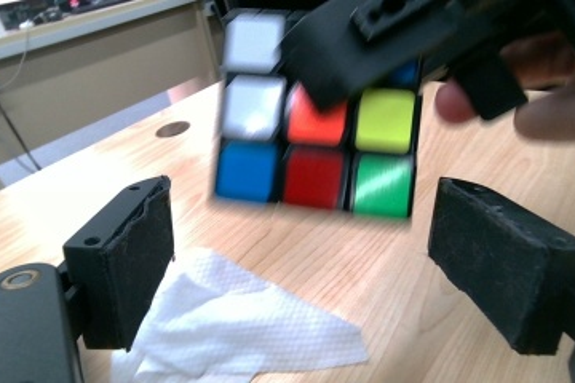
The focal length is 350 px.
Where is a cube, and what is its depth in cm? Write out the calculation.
Position in the image: (312, 176)
Endpoints: (309, 207), (317, 148)
Span in the image = √((317 - 309)² + (207 - 148)²) = 60 px
True span ≈ 1.6 cm
Distance = focal length × true span / span in the image = 350 × 1.6 / 60 = 9.3 cm
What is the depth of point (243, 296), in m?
0.212
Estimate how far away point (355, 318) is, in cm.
20.3
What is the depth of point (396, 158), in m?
0.093
